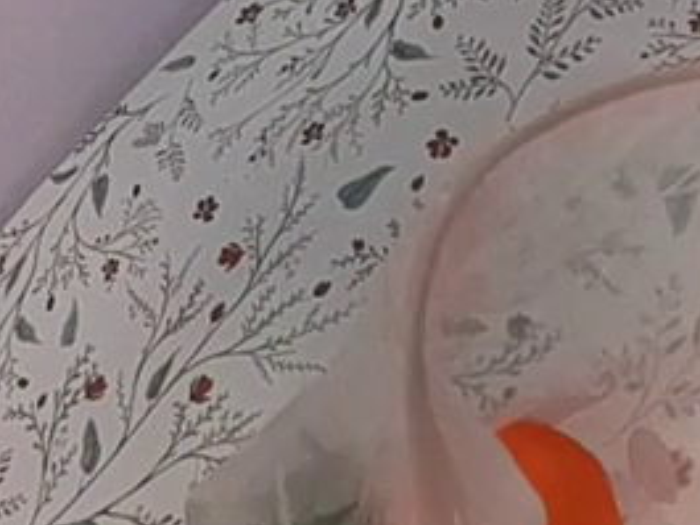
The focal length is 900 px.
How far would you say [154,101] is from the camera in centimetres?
57.1

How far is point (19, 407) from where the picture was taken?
50.6 cm

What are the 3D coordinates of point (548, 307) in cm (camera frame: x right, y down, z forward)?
(8.2, 1.9, 36.9)

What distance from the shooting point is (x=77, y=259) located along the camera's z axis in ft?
1.759

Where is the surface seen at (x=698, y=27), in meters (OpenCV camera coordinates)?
(0.168, -0.112, 0.403)

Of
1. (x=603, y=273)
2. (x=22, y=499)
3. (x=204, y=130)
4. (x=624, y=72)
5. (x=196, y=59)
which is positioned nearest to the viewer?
(x=603, y=273)

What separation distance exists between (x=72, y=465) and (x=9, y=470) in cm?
5.1

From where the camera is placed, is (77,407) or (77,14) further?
(77,14)

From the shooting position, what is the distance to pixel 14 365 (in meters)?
0.523

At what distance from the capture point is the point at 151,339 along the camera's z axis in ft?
1.570

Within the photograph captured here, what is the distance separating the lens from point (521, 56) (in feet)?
1.460

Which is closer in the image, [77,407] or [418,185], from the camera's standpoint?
[418,185]

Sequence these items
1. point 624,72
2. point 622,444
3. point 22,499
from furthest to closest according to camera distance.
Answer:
point 22,499, point 624,72, point 622,444

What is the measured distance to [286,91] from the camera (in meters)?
0.515

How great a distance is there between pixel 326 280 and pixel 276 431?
7.9 centimetres

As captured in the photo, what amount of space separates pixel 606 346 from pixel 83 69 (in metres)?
0.390

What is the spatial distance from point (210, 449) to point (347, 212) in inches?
5.37

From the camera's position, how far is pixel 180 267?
492 millimetres

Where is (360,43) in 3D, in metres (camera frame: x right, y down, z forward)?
(0.005, -0.125, 0.505)

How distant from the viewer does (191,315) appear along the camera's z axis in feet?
1.553

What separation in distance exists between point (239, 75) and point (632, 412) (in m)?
0.321

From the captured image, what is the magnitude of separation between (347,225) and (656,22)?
0.185 metres

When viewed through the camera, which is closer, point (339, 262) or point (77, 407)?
point (339, 262)
